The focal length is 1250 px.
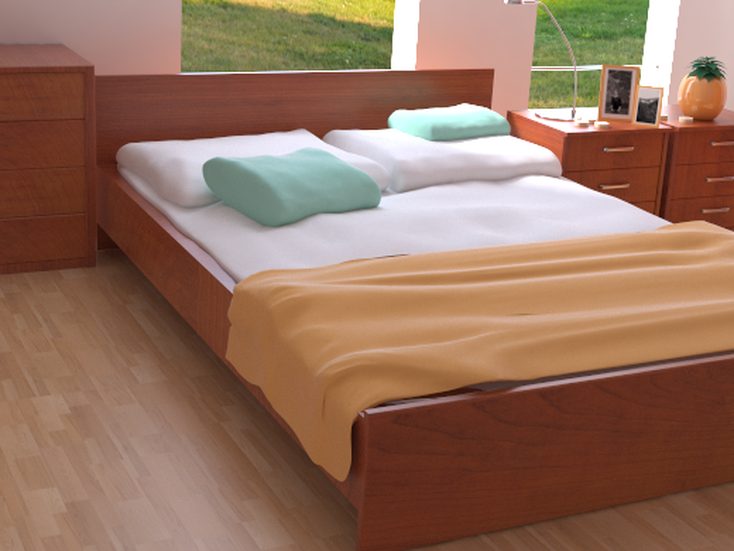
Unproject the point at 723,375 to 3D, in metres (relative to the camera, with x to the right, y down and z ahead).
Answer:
(0.74, 0.21, 2.61)

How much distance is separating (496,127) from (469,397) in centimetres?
191

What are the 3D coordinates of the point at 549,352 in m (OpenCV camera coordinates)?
(0.37, 0.15, 2.52)

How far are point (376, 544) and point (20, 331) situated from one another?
55.0 inches

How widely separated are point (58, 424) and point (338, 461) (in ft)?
2.58

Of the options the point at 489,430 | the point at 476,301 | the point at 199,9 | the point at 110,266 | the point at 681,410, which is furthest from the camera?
the point at 199,9

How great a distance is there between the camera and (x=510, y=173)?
3897 mm

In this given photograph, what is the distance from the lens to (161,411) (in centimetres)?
290

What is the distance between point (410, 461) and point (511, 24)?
2755 millimetres

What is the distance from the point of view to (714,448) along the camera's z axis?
266 centimetres

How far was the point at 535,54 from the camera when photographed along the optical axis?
6895 mm

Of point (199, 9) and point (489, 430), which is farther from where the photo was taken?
point (199, 9)

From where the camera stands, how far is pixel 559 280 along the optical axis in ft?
9.46

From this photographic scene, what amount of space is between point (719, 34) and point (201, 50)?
263 centimetres

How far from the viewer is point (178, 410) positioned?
2914 mm

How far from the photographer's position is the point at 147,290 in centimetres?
368

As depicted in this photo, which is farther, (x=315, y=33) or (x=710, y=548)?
(x=315, y=33)

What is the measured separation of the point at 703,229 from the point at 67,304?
5.83 feet

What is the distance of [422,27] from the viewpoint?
14.9ft

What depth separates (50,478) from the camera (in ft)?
8.45

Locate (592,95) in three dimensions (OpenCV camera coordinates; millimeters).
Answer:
(1270, -1015, 7009)

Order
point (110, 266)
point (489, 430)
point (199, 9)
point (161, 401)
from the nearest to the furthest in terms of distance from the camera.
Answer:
point (489, 430)
point (161, 401)
point (110, 266)
point (199, 9)

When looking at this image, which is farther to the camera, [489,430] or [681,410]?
[681,410]
